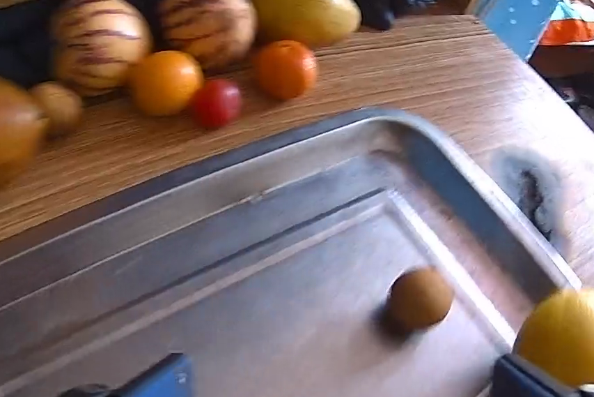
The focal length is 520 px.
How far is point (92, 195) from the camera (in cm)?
21.7
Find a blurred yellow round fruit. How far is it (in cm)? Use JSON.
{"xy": [579, 341], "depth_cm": 18.5}
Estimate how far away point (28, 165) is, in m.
0.195
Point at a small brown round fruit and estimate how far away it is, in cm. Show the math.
Location: (418, 299)
Edges: (391, 321), (446, 279)
Apparent size = √((446 − 391)² + (321 − 279)²) = 69 px
Physical size ≈ 2.9 cm
Distance from the camera = focal length × physical size ÷ apparent size = 520 × 2.9 ÷ 69 = 21.9 cm
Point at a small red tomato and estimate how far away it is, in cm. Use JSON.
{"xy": [216, 103], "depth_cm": 24.7}
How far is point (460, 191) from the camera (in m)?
0.267
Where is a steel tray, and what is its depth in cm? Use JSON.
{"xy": [143, 233], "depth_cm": 20.8}
